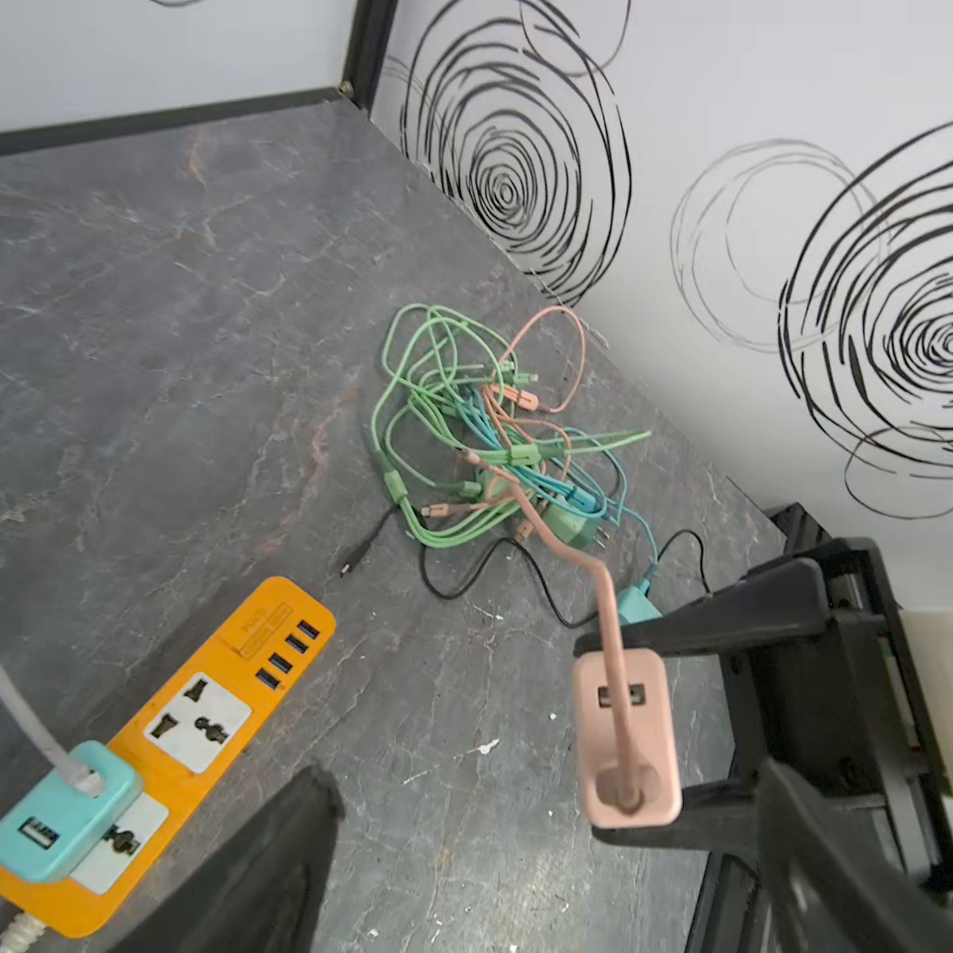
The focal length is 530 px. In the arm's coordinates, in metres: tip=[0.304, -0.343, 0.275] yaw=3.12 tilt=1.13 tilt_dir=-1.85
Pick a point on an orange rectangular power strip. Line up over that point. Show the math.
Orange rectangular power strip: pixel (163, 759)
Going straight down, the gripper lands at: (308, 851)
Gap right in the image ~ -0.078 m
Gap up in the image ~ 0.032 m
Image right, in the arm's axes = (cos(yaw), sin(yaw)) = (cos(3.12), sin(3.12)) = (-1.000, 0.022)
Image up, in the arm's axes = (-sin(yaw), cos(yaw)) = (-0.022, -1.000)
Move = gap right * image right + gap up * image up = -0.078 * (-1.000, 0.022) + 0.032 * (-0.022, -1.000) = (0.077, -0.034) m
New position = tip + move = (0.304, -0.343) + (0.077, -0.034) = (0.381, -0.377) m
Distance to move = sqrt(0.077**2 + (-0.034)**2) = 0.084 m
Lined up before moving (within 0.02 m)? 0.084 >= 0.02, so no
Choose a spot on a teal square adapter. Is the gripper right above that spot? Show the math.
Teal square adapter: pixel (59, 812)
Going straight down, the gripper lands at: (308, 851)
Gap right in the image ~ -0.101 m
Gap up in the image ~ 0.008 m
Image right, in the arm's axes = (cos(yaw), sin(yaw)) = (cos(3.12), sin(3.12)) = (-1.000, 0.022)
Image up, in the arm's axes = (-sin(yaw), cos(yaw)) = (-0.022, -1.000)
Move = gap right * image right + gap up * image up = -0.101 * (-1.000, 0.022) + 0.008 * (-0.022, -1.000) = (0.101, -0.010) m
New position = tip + move = (0.304, -0.343) + (0.101, -0.010) = (0.405, -0.353) m
Distance to move = sqrt(0.101**2 + (-0.010)**2) = 0.101 m
Lined up (within 0.02 m)? 0.101 >= 0.02, so no
